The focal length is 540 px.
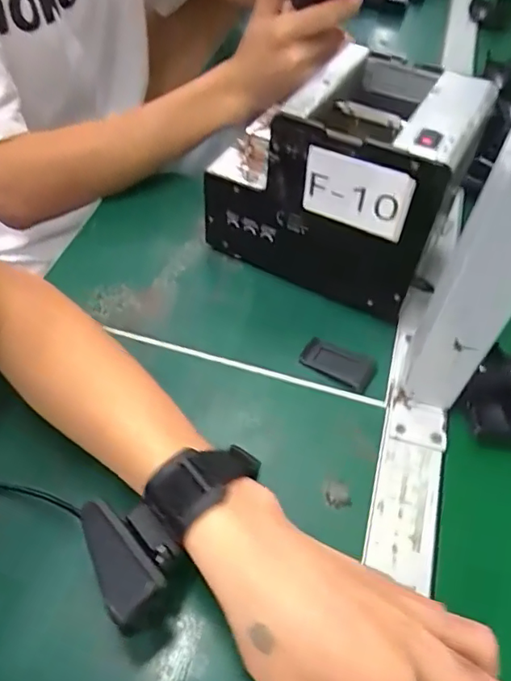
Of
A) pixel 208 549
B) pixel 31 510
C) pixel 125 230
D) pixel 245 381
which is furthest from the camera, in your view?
pixel 125 230

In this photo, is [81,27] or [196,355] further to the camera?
[81,27]

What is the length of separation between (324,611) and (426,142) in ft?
0.916

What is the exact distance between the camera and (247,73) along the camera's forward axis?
514 millimetres

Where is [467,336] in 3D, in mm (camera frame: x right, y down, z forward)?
(132, -2, 341)

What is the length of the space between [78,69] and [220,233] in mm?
326

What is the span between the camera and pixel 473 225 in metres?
0.304

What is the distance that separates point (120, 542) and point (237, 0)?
67.5 centimetres

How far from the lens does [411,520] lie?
348 millimetres

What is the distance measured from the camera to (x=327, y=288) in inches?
17.87

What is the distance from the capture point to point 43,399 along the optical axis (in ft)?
1.101

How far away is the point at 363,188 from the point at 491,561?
0.279 meters

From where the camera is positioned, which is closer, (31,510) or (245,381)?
(31,510)

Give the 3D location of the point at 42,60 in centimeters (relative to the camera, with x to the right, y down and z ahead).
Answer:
(-22.6, -29.6, 57.7)

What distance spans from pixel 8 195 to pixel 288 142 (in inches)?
10.80

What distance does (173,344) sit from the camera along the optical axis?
42.2cm

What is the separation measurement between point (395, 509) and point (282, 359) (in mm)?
134

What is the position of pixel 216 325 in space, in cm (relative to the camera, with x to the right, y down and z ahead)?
(-3.1, -1.2, 43.6)

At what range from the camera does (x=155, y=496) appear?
0.278 meters

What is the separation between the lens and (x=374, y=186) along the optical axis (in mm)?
367

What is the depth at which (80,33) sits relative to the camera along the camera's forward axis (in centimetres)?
61.8

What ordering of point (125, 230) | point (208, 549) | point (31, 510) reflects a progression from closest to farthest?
1. point (208, 549)
2. point (31, 510)
3. point (125, 230)

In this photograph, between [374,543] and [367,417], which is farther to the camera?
[367,417]
